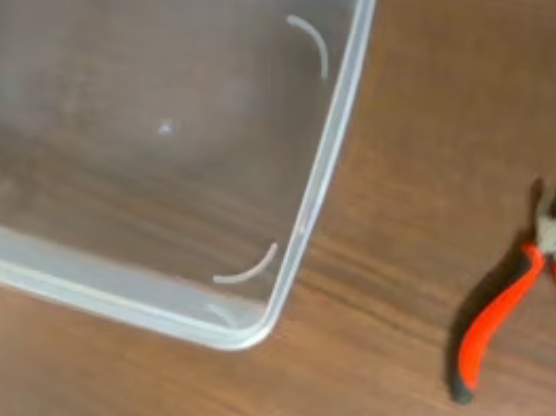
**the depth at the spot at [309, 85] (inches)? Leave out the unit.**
14.8

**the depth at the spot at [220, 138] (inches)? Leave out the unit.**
14.9

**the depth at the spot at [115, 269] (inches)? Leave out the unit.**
14.9

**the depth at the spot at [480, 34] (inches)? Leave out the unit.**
14.5

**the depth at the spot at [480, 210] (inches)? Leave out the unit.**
14.1

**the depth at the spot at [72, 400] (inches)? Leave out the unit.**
14.7

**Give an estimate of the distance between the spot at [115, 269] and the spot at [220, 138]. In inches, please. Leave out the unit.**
3.7

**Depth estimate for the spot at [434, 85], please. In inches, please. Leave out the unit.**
14.5

